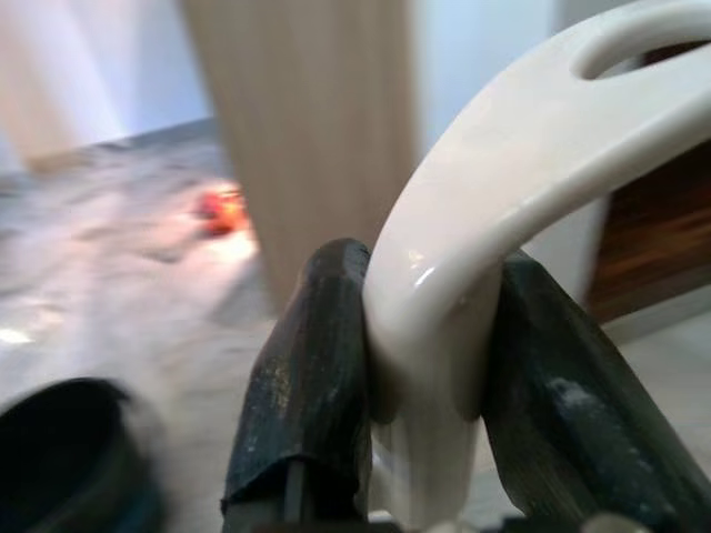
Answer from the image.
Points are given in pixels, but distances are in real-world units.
point (356, 98) / point (424, 117) distance ... 6.5 in
3D dist point (221, 81) to point (592, 235) ... 30.2 in
point (650, 141) z-depth ... 3.0 in
camera-to-point (221, 81) distance ... 35.8 in
camera proximity point (144, 494) vs point (688, 369) ... point (144, 494)
